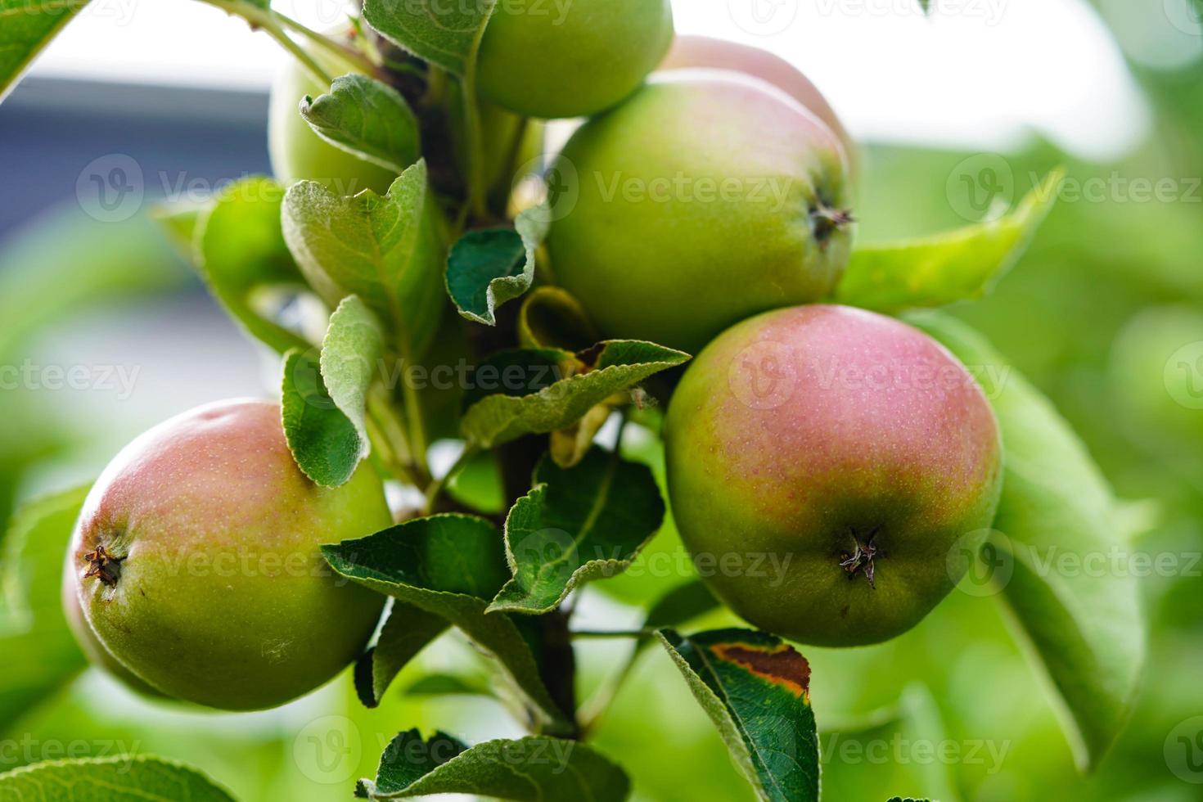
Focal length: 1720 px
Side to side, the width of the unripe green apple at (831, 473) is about five centimetres.
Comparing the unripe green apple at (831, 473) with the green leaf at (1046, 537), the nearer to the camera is the unripe green apple.
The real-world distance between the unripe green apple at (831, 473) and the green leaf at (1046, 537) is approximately seven centimetres.
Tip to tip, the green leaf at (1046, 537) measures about eight centimetres.
